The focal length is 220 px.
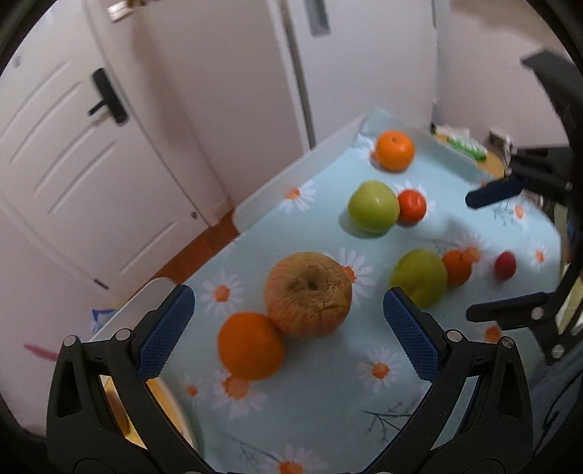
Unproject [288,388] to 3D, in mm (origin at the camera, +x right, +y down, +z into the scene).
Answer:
(-2, 147, 160)

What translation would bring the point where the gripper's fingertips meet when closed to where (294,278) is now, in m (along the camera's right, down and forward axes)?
(0.003, 0.006, 0.030)

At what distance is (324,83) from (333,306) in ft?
1.130

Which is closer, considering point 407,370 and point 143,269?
point 407,370

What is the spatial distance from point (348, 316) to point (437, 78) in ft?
4.380

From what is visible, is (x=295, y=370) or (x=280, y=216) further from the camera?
(x=280, y=216)

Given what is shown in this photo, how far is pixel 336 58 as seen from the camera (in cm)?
31.0

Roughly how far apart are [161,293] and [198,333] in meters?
0.066

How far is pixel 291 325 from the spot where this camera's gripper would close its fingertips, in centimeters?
4.2

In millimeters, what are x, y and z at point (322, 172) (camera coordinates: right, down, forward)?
(45, -71, 310)

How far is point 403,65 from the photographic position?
1.552ft

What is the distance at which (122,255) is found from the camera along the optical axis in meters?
0.963

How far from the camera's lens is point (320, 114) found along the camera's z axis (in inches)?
14.17

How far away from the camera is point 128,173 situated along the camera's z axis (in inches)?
31.66

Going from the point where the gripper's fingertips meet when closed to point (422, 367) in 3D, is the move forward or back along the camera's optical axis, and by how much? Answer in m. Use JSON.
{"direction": "back", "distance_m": 0.069}

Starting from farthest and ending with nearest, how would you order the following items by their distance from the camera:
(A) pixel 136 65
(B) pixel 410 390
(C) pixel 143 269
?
(C) pixel 143 269 → (A) pixel 136 65 → (B) pixel 410 390

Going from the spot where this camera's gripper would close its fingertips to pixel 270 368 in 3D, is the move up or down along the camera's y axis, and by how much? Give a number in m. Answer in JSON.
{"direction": "down", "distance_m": 0.080}

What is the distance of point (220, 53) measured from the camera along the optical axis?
13.08 inches

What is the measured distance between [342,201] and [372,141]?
5.16 inches

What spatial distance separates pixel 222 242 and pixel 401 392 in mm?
1210

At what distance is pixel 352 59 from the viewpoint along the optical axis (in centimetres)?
33.4

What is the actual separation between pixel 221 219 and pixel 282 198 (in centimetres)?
114.0

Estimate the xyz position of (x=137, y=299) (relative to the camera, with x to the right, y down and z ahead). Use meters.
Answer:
(-0.173, 0.087, 0.199)

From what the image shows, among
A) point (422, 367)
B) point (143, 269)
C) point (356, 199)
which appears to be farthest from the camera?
point (143, 269)

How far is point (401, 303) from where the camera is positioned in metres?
0.088

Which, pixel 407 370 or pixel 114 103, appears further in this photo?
pixel 114 103

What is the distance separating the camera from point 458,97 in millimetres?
823
